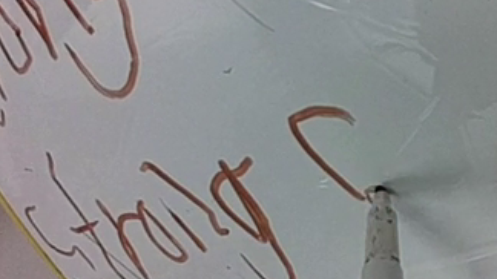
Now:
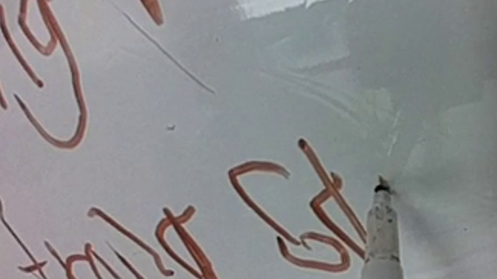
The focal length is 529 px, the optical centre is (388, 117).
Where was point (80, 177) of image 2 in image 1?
[132, 128]
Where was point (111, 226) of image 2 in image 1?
[164, 181]
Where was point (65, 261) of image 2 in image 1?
[116, 220]
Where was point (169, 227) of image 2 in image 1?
[225, 181]
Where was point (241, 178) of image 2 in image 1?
[302, 125]
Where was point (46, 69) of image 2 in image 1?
[97, 14]
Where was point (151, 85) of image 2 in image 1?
[206, 25]
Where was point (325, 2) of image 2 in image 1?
out of view
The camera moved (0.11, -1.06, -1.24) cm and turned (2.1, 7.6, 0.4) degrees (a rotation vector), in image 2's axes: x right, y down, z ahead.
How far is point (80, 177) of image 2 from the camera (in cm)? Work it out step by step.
Match in image 1: (132, 128)
Lens distortion: too large to triangulate
Estimated depth: about 16.2 cm
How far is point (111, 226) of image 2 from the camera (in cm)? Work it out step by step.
Match in image 1: (164, 181)
Lens distortion: too large to triangulate
Estimated depth: about 17.0 cm
